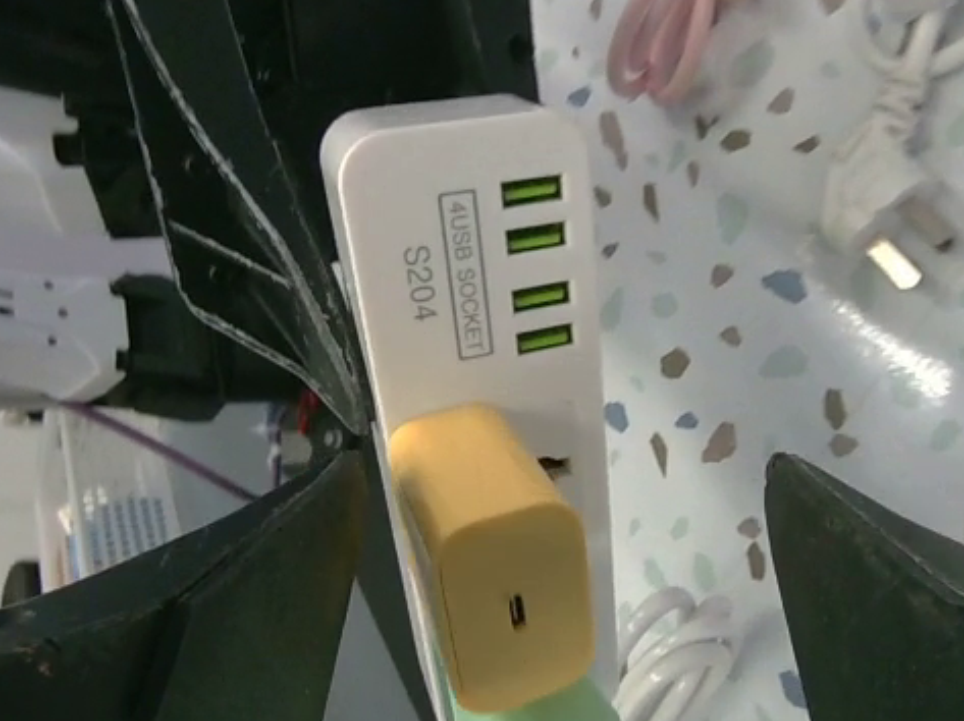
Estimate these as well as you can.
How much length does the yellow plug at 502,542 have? 56 millimetres.
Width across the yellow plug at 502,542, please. 28 millimetres.
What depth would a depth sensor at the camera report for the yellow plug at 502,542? 132 millimetres.
